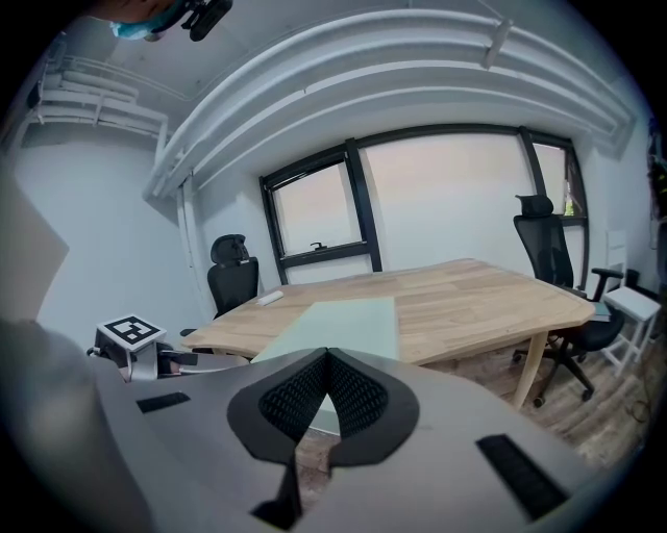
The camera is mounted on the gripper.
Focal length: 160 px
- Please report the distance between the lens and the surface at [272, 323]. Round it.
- About 0.53 metres.
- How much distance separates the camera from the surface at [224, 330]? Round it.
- About 0.53 metres.
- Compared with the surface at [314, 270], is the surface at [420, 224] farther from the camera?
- No.
